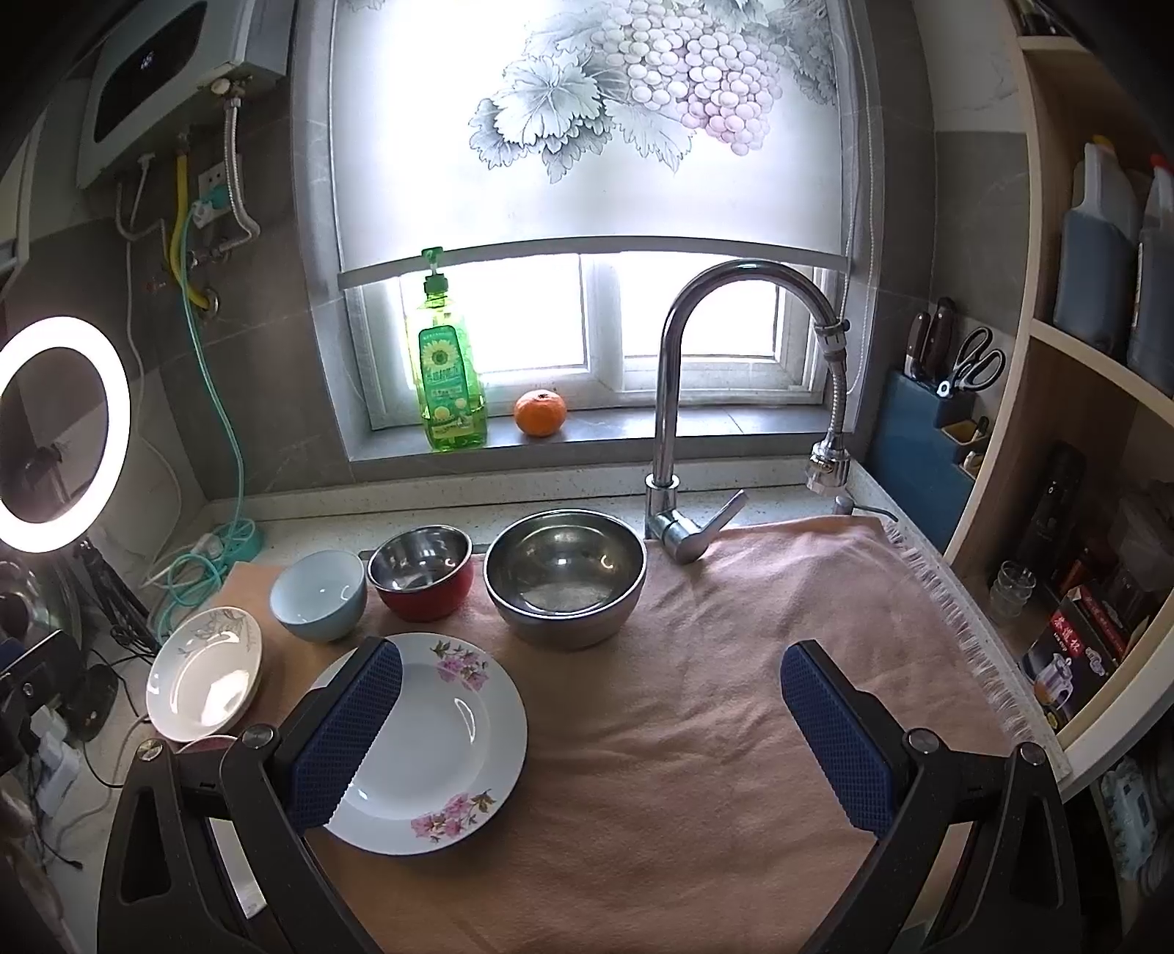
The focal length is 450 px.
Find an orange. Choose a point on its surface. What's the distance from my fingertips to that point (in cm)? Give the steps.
Where the fingertips would meet: at (593, 634), depth ~ 12.9 cm
Orange: at (540, 412), depth ~ 61.4 cm
Forward = object depth - fingertip depth = 61.4 - 12.9 = 48.5 cm
Right of the fingertips ~ -7.0 cm
Down from the fingertips ~ -17.1 cm
Straight-line distance = sqrt(forward**2 + right**2 + down**2) = sqrt(48.5**2 + (-7.0)**2 + (-17.1)**2) = 51.9 cm
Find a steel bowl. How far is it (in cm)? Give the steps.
Location: (564, 574)
Opposite edges: (485, 579), (644, 579)
Span in pixels = 644 - 485 = 159 px
Actual span ~ 13.9 cm
Distance = focal length * actual span / span in pixels = 450 * 13.9 / 159 = 39.3 cm
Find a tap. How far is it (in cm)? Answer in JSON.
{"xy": [666, 525], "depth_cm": 49.0}
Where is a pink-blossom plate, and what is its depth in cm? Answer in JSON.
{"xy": [446, 756], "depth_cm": 30.1}
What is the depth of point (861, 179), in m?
0.445
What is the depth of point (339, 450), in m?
0.605
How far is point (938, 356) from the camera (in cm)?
47.3
